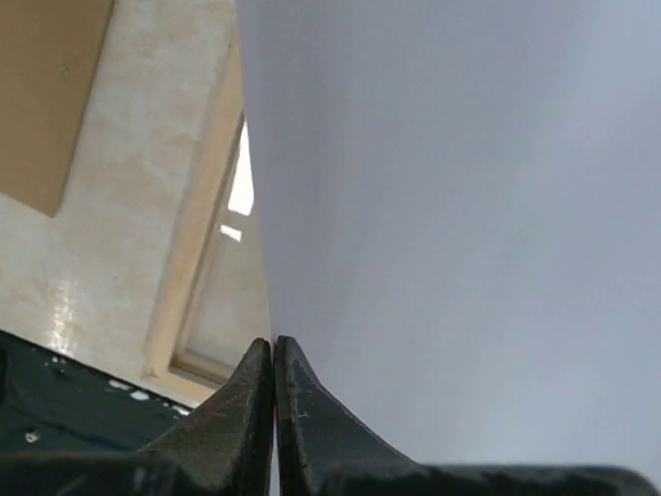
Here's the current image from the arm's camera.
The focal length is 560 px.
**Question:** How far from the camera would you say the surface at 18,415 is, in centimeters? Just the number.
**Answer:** 39.3

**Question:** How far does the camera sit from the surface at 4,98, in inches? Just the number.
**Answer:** 11.7

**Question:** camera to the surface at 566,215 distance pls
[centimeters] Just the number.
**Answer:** 29.5

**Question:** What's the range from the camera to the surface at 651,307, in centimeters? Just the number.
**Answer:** 30.8

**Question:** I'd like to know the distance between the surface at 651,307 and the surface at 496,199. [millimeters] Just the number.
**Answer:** 104

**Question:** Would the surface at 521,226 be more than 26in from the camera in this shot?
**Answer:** No.

